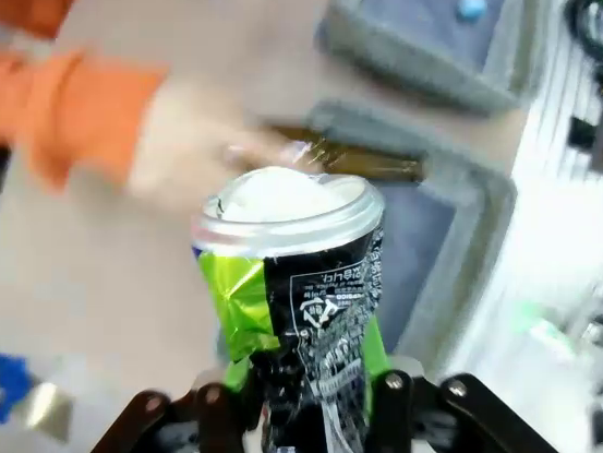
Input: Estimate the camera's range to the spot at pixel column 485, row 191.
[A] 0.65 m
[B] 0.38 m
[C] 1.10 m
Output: B
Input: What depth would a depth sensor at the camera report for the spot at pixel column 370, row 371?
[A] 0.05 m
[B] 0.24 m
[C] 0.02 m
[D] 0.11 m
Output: D
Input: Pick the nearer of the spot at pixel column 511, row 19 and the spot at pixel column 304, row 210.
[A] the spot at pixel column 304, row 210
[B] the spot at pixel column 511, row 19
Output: A
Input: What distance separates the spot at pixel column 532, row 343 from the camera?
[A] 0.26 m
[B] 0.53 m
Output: B
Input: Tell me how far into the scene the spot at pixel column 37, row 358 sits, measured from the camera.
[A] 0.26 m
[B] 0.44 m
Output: B
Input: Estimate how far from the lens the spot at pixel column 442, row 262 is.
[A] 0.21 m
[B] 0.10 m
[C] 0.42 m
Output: C
